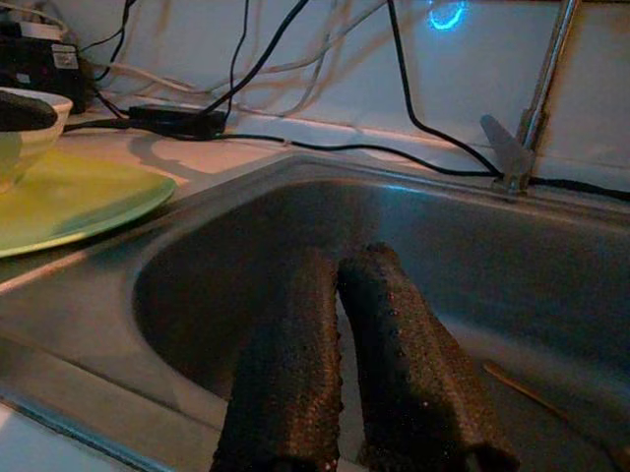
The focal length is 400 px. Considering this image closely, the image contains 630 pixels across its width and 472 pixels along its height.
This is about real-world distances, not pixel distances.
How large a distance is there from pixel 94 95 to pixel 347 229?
494 millimetres

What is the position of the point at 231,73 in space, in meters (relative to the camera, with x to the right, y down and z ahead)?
(-0.112, -0.225, 0.556)

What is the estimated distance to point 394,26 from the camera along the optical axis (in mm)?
388

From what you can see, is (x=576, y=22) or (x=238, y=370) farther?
(x=576, y=22)

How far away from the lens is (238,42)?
540mm

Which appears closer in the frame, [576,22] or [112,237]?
[112,237]

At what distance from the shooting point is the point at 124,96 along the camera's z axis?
64.4 cm

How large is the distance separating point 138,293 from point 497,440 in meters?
0.189

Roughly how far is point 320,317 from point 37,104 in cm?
26.3

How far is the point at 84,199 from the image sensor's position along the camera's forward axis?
0.920 ft

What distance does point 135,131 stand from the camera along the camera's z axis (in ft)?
1.823

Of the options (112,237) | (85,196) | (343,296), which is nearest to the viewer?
(343,296)

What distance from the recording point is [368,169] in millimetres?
466

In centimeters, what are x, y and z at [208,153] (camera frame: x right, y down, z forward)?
(-12.3, -9.4, 47.1)

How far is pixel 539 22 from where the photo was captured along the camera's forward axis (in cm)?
40.7

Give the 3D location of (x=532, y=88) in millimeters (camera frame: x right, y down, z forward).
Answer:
(246, -163, 438)

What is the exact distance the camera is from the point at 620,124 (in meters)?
0.439

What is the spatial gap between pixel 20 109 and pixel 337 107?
36.8cm

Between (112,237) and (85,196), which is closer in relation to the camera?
(112,237)

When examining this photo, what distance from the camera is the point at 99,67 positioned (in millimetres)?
638

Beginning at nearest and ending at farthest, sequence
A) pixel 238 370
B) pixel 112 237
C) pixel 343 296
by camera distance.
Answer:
pixel 238 370 < pixel 343 296 < pixel 112 237

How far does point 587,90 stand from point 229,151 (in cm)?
41.5

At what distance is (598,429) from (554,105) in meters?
0.344
